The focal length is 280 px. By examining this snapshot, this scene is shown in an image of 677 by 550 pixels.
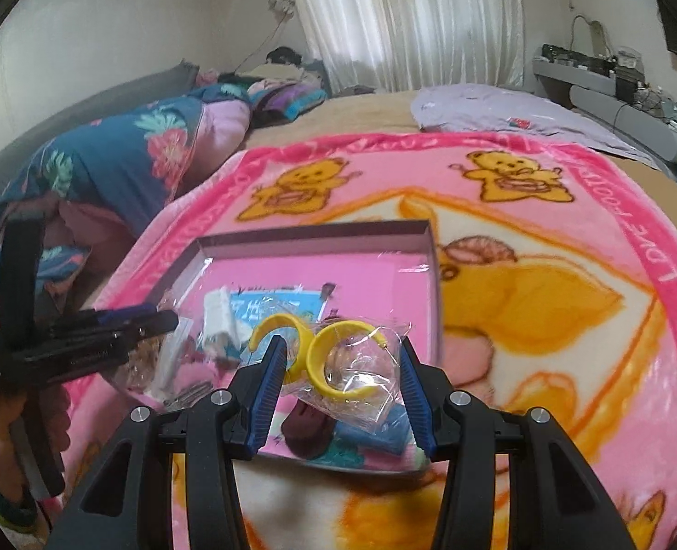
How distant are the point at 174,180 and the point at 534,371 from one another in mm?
652

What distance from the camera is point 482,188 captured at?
36.6cm

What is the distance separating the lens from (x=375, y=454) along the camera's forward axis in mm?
153

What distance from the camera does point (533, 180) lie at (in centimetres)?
36.0

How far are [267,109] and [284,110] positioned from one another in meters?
0.08

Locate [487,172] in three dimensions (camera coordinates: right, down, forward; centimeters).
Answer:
(24.7, -17.0, 40.0)

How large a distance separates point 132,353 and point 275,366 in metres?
0.21

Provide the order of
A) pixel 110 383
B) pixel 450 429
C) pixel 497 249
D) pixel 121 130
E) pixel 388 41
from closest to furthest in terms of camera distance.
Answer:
1. pixel 450 429
2. pixel 110 383
3. pixel 497 249
4. pixel 121 130
5. pixel 388 41

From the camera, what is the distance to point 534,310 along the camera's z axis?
0.664 ft

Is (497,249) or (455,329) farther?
(497,249)

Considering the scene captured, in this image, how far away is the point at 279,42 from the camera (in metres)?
1.93

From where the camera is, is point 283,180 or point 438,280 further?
point 283,180

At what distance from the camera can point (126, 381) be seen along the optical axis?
0.20m

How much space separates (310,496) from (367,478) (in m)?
0.04

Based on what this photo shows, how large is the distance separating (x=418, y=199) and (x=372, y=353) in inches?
11.83

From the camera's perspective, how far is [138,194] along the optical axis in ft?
1.41

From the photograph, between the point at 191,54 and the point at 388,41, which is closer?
the point at 191,54

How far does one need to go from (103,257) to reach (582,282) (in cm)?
82.0

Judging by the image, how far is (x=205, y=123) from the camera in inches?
22.08

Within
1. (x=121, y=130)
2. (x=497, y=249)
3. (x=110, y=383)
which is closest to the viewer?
(x=110, y=383)

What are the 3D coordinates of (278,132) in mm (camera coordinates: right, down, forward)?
(-234, -554, 981)

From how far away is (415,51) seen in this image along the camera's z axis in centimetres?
180.6

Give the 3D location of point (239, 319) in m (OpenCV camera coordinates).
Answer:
(-0.098, 0.044, 0.266)
